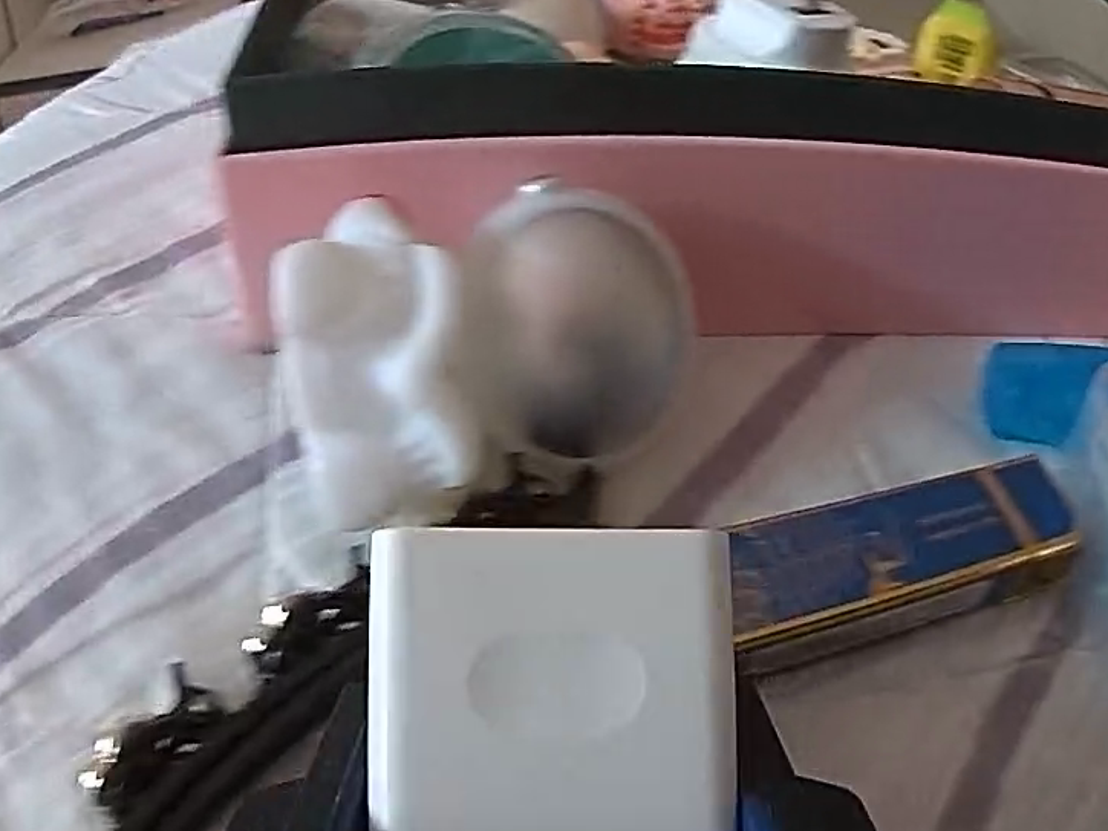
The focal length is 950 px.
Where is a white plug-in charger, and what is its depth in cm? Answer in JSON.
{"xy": [548, 677], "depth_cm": 9.2}
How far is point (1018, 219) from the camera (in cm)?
17.1
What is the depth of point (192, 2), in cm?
97.8
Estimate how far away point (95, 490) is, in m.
0.15
